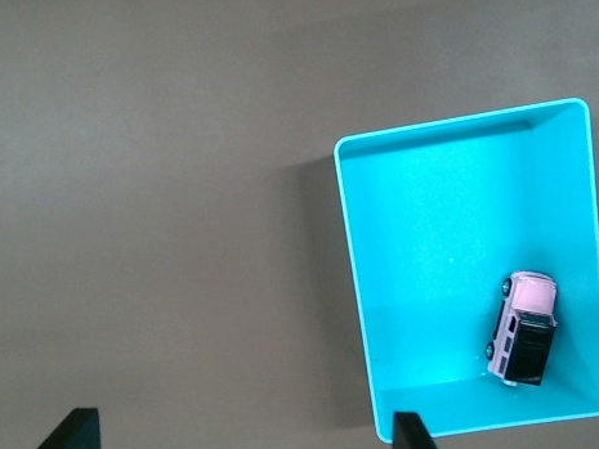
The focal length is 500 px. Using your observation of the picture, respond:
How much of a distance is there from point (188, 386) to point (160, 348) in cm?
5.4

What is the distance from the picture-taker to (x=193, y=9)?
1.629 feet

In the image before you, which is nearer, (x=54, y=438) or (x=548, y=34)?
(x=54, y=438)

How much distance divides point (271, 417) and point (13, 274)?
324 mm

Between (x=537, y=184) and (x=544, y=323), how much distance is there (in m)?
0.140

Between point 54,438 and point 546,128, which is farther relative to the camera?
point 546,128

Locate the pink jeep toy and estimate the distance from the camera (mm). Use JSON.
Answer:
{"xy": [524, 328], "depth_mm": 490}

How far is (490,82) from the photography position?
1.691ft

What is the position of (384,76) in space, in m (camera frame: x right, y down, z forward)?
(0.086, -0.150, 0.513)

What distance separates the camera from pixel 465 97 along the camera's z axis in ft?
1.703

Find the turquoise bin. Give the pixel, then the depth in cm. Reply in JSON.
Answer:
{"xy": [434, 264], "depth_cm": 54.3}

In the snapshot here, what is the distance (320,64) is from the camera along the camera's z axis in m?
0.508

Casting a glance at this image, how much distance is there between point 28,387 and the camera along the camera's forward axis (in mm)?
546

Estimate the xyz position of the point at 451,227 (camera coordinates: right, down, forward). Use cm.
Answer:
(16.2, 0.3, 53.9)

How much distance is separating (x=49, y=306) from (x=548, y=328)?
0.521m

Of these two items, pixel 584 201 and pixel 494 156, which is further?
pixel 494 156

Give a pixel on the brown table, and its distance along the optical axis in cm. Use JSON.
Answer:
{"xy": [101, 188], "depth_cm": 52.0}

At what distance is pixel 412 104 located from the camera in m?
0.520

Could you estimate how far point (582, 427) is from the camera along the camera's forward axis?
553 millimetres

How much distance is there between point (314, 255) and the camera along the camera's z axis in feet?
1.740
